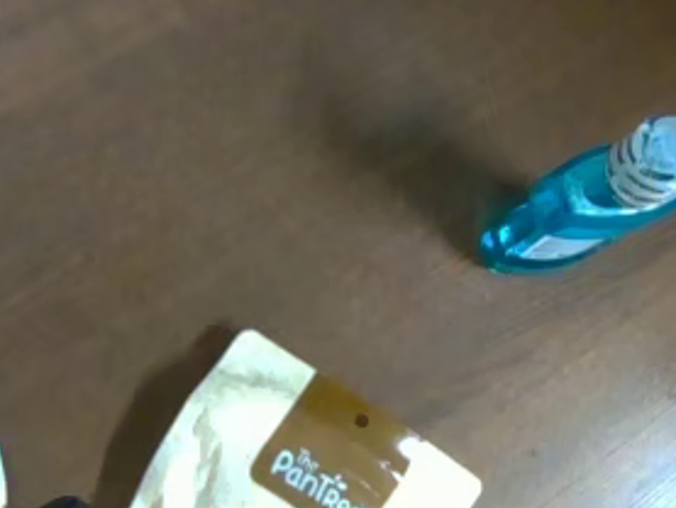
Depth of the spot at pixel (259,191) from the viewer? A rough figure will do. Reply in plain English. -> 0.47 metres from the camera.
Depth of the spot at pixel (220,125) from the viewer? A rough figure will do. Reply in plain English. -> Around 0.47 metres.
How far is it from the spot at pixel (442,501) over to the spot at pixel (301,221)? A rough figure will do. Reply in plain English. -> Approximately 0.17 metres.
